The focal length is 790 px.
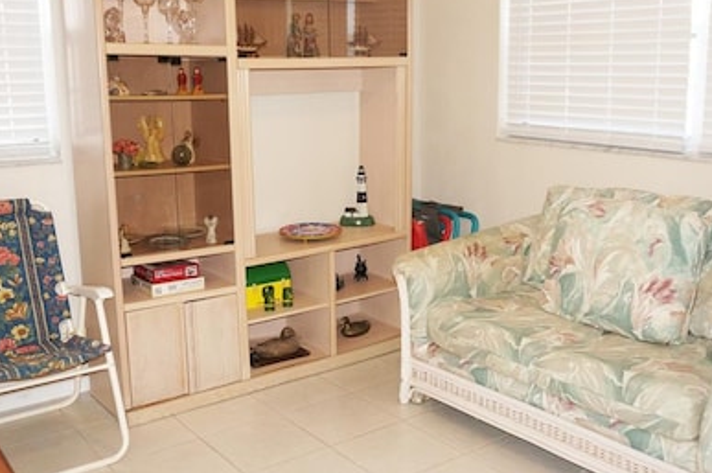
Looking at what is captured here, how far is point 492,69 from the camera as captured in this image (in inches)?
164

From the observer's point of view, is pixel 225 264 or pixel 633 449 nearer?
pixel 633 449

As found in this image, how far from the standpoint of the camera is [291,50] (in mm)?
3860

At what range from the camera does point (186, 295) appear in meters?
3.51

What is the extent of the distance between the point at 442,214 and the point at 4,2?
2.33 meters

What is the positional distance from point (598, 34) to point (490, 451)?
1942 millimetres

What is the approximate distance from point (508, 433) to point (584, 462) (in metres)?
0.46

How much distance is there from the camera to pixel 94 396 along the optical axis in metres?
3.72

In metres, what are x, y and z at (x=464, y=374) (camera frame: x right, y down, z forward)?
(0.45, 0.57, 3.27)

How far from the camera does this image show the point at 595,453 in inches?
110

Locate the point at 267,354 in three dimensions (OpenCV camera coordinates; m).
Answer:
(-0.44, 0.58, 3.96)

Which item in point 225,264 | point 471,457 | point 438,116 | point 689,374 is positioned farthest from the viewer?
point 438,116

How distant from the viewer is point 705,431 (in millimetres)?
2389

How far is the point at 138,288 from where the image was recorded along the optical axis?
3545 millimetres

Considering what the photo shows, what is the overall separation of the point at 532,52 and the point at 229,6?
155 cm

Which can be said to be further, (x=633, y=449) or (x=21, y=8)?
(x=21, y=8)

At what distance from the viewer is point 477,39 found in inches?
166

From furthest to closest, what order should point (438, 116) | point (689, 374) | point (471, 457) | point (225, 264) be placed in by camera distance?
point (438, 116)
point (225, 264)
point (471, 457)
point (689, 374)

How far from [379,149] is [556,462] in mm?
1888

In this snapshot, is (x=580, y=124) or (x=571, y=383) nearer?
(x=571, y=383)

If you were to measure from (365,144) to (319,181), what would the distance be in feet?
1.07

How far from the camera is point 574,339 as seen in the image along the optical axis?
117 inches

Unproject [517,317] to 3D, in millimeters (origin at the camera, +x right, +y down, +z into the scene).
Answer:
(654, 326, 3206)
